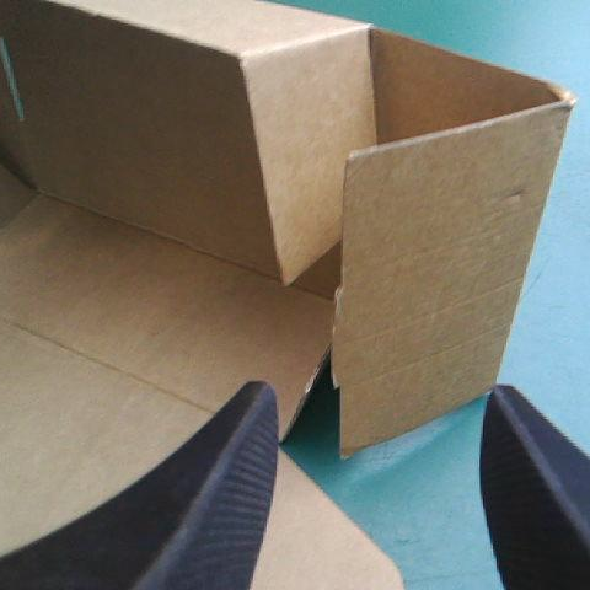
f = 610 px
What two moves in the plane perpendicular to the gripper's axis would put the TCP in line with the box at x=358, y=203? Give it in mm.
7 millimeters to the left and 17 millimeters up
How much reach is still needed along the approach axis to get level with the box at x=358, y=203? Give it in mm.
110 millimeters
